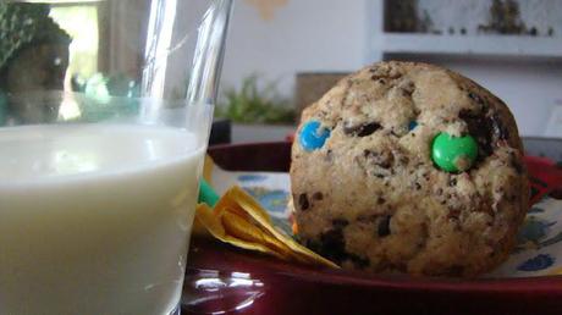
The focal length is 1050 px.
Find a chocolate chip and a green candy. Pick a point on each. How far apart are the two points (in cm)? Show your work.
Chocolate chip: at (485, 131), depth ≈ 30.3 cm
Green candy: at (453, 152), depth ≈ 29.4 cm
Offset in the image plane ≈ 1.2 cm
Depth offset = 30.3 - 29.4 = 0.9 cm
Straight-line distance = √(offset in the image plane² + depth offset²) = √(1.2² + 0.9²) = 1.5 cm
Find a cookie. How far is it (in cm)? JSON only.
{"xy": [408, 172], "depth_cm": 29.6}
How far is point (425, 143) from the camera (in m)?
0.299
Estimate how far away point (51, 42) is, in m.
0.259
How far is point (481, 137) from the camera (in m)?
0.302
